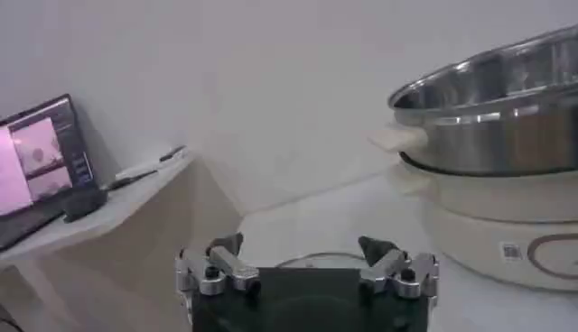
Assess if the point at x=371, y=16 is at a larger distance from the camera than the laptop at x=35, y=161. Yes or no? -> no
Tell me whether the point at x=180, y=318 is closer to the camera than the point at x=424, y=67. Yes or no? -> no
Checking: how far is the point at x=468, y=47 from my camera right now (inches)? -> 23.9
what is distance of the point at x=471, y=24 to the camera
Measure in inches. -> 23.2
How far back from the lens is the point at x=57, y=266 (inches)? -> 36.1
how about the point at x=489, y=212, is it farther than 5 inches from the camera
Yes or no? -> yes
